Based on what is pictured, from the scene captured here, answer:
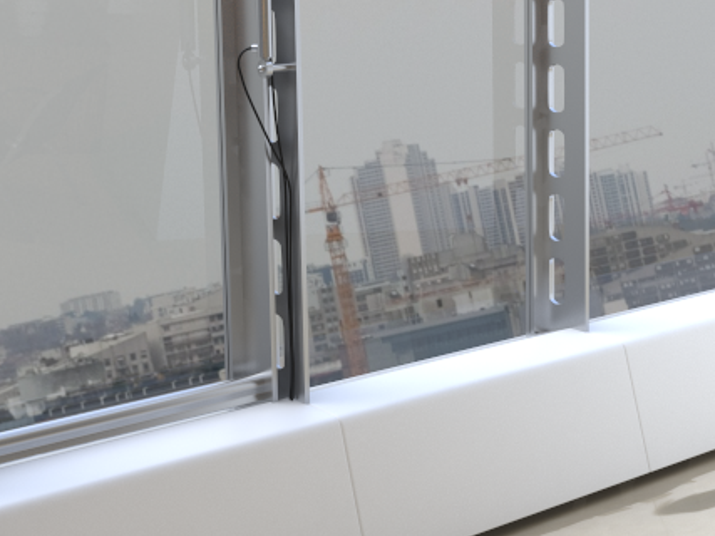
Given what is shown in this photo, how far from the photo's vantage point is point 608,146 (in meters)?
7.05

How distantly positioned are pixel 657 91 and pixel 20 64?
328 centimetres

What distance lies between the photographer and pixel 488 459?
601 centimetres

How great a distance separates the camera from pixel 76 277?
550 centimetres

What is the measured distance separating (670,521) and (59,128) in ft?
8.73

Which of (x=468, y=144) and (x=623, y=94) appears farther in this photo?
(x=623, y=94)

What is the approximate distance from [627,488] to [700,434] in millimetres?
457

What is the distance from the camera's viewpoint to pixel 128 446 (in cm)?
539

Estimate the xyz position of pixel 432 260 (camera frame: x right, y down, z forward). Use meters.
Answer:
(0.33, -0.03, 6.49)

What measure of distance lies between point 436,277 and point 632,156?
4.33 feet

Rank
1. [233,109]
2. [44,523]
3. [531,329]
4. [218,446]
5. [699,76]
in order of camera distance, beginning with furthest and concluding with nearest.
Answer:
1. [699,76]
2. [531,329]
3. [233,109]
4. [218,446]
5. [44,523]

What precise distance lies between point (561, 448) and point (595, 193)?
1.39m

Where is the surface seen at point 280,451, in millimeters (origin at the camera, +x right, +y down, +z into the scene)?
(-269, 655, 5477)

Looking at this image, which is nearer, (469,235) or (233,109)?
(233,109)

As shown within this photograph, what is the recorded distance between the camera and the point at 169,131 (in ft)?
18.5

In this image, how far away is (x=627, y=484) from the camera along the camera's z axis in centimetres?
667

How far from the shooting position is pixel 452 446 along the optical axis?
19.4 ft

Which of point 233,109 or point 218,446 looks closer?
point 218,446

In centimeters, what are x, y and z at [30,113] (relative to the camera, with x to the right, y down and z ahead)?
(-113, -54, 529)

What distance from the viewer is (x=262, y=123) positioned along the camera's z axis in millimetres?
5611

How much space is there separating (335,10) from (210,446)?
1815 millimetres

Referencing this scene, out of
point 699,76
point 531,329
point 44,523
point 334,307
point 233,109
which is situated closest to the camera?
point 44,523

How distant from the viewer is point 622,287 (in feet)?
23.8
